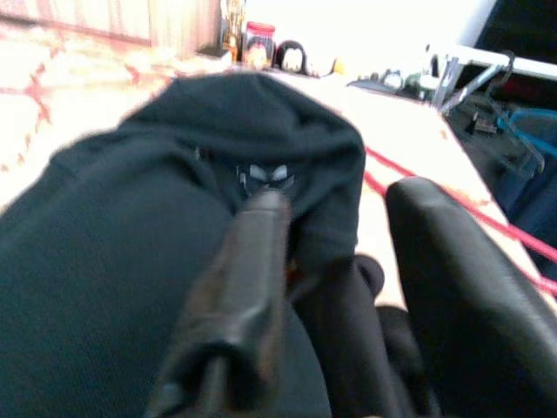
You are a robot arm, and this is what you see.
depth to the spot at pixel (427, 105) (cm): 75
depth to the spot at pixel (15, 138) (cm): 34
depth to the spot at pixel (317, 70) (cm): 120
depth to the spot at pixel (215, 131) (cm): 19
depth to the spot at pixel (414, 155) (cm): 50
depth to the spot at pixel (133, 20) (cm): 75
